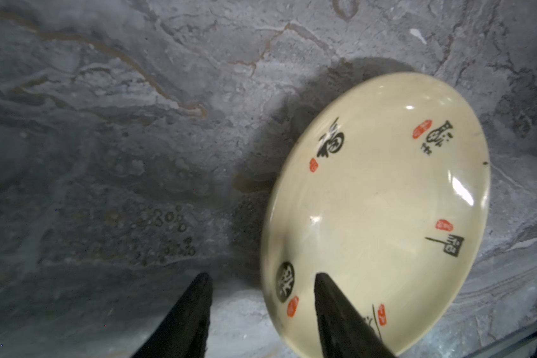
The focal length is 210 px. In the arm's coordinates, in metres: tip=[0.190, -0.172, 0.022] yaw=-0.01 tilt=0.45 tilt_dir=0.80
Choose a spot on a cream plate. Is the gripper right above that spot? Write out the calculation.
Cream plate: pixel (378, 210)
Spot straight below the gripper: (262, 286)
Error right in the picture: about 0.075 m
Error up in the picture: about 0.021 m
Picture right, in the arm's axes = (cos(yaw), sin(yaw)) = (cos(-0.01), sin(-0.01)) = (1.000, -0.010)
Picture up, in the arm's axes = (-sin(yaw), cos(yaw)) = (0.010, 1.000)
Move = error right * picture right + error up * picture up = 0.075 * (1.000, -0.010) + 0.021 * (0.010, 1.000) = (0.075, 0.020) m
Goal = tip + move = (0.190, -0.172) + (0.075, 0.020) = (0.265, -0.152) m
Length of the move = sqrt(0.075^2 + 0.020^2) = 0.078 m
Lined up (within 0.02 m)? 0.078 >= 0.02, so no
